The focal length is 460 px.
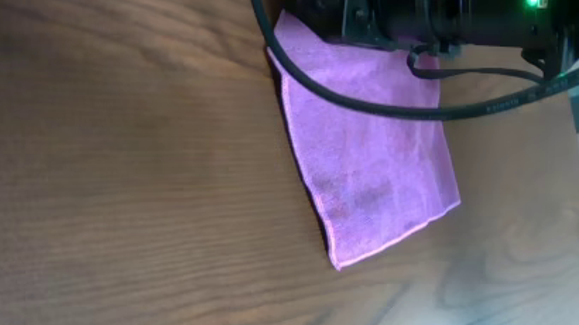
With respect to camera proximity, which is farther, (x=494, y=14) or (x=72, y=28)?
(x=72, y=28)

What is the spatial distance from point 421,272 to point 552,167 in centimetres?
44.2

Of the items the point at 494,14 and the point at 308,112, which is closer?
the point at 494,14

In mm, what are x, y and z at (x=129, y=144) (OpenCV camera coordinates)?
(-92, -10, 275)

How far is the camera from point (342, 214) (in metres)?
0.380

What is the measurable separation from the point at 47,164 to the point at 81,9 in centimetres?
9.3

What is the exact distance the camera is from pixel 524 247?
1.992 ft

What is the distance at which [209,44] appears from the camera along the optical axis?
327mm

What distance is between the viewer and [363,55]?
16.94 inches

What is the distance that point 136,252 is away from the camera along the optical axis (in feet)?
0.864

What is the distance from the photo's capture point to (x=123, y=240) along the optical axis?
26.1 centimetres

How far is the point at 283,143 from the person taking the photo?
0.353m

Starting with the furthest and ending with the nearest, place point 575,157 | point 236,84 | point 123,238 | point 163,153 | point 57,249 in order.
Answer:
point 575,157 > point 236,84 > point 163,153 > point 123,238 > point 57,249

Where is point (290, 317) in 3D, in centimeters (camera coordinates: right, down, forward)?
(0.1, 11.2, 32.5)

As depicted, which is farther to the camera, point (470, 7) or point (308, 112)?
point (308, 112)

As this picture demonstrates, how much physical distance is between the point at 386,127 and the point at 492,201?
8.75 inches

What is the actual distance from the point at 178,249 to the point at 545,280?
58.6 centimetres

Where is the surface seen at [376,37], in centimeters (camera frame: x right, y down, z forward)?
(5.5, -7.8, 29.4)

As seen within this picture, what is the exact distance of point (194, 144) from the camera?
30.3cm

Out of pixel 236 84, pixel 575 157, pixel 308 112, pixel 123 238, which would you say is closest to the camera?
pixel 123 238

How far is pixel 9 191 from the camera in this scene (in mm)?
230

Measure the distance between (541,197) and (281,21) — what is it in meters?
0.532

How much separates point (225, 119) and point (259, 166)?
41 mm
